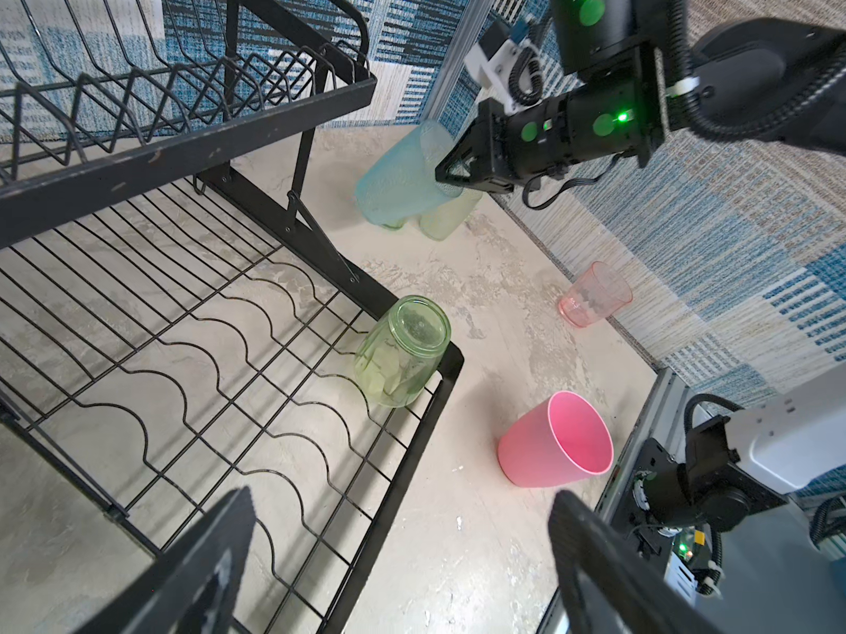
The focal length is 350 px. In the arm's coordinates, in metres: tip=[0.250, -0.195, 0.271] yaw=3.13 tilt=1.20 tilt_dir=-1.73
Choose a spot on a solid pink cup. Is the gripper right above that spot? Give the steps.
Solid pink cup: pixel (555, 447)
Going straight down, the gripper lands at: (275, 591)
Offset right in the picture ~ 0.227 m
Offset up in the picture ~ 0.101 m
Picture right, in the arm's axes = (cos(yaw), sin(yaw)) = (cos(3.13), sin(3.13)) = (-1.000, 0.012)
Picture up, in the arm's axes = (-sin(yaw), cos(yaw)) = (-0.012, -1.000)
Move = offset right * picture right + offset up * picture up = 0.227 * (-1.000, 0.012) + 0.101 * (-0.012, -1.000) = (-0.228, -0.098) m
Target = tip + move = (0.250, -0.195) + (-0.228, -0.098) = (0.022, -0.293) m
Length of the move = sqrt((-0.228)**2 + (-0.098)**2) = 0.248 m
Lined up (within 0.02 m)? 0.248 >= 0.02, so no
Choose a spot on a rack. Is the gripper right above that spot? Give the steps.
Rack: pixel (150, 313)
Going straight down, the gripper lands at: (275, 591)
Offset right in the picture ~ -0.160 m
Offset up in the picture ~ 0.195 m
Picture right, in the arm's axes = (cos(yaw), sin(yaw)) = (cos(3.13), sin(3.13)) = (-1.000, 0.012)
Picture up, in the arm's axes = (-sin(yaw), cos(yaw)) = (-0.012, -1.000)
Move = offset right * picture right + offset up * picture up = -0.160 * (-1.000, 0.012) + 0.195 * (-0.012, -1.000) = (0.158, -0.197) m
Target = tip + move = (0.250, -0.195) + (0.158, -0.197) = (0.408, -0.392) m
Length of the move = sqrt(0.158**2 + (-0.197)**2) = 0.253 m
Lined up (within 0.02 m)? 0.253 >= 0.02, so no
